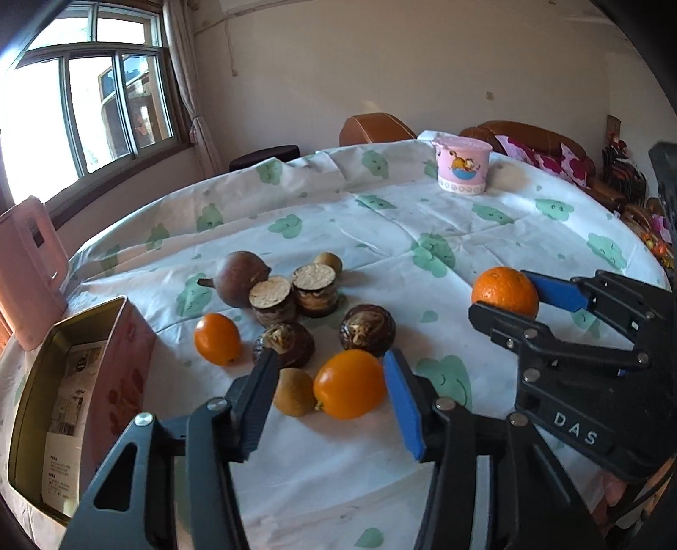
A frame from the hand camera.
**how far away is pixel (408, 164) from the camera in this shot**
about 41 centimeters

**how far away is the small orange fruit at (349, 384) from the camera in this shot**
about 12 centimeters

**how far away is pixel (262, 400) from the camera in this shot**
about 9 centimeters

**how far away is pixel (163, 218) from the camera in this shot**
about 34 centimeters

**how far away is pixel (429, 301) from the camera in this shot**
about 19 centimeters

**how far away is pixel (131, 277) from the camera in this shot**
about 27 centimeters

